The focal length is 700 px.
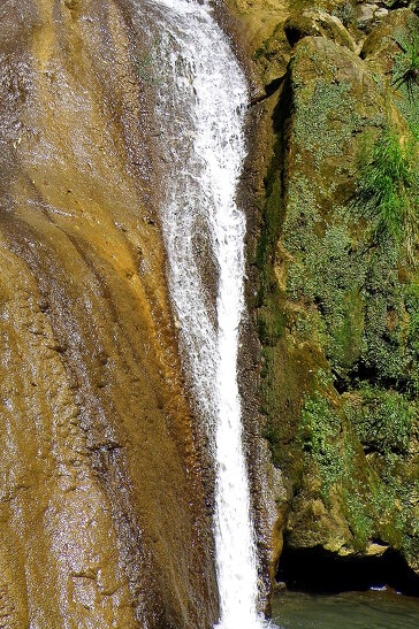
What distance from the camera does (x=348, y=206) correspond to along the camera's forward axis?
7.68 metres

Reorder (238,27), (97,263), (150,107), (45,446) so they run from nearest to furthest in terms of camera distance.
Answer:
(45,446) < (97,263) < (150,107) < (238,27)

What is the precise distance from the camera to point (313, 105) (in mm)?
7957

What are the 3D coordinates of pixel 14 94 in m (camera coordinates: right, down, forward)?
(-1.94, -2.18, 7.26)

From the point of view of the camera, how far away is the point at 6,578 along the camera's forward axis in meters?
3.95

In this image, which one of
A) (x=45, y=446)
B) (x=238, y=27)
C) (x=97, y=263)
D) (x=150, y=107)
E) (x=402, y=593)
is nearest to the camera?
(x=45, y=446)

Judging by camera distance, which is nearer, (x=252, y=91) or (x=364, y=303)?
(x=364, y=303)

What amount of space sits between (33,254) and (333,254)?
340 centimetres

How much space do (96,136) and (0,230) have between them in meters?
2.68

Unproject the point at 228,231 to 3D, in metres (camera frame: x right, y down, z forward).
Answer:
(0.21, -0.91, 7.84)

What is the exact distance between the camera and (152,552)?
4.74 metres

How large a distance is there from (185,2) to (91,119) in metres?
3.90

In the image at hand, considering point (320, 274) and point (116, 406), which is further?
point (320, 274)

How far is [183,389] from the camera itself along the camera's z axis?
6220 mm

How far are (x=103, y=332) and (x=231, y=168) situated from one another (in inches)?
148

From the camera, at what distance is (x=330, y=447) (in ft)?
21.8

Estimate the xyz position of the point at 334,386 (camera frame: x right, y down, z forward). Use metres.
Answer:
(1.26, 0.73, 7.04)

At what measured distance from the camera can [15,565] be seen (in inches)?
158

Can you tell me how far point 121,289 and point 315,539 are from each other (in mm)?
2899

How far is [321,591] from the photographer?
22.3 ft

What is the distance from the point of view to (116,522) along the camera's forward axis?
4574 millimetres

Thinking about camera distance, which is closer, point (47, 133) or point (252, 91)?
point (47, 133)

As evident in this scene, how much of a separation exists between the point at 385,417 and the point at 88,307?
3457 mm
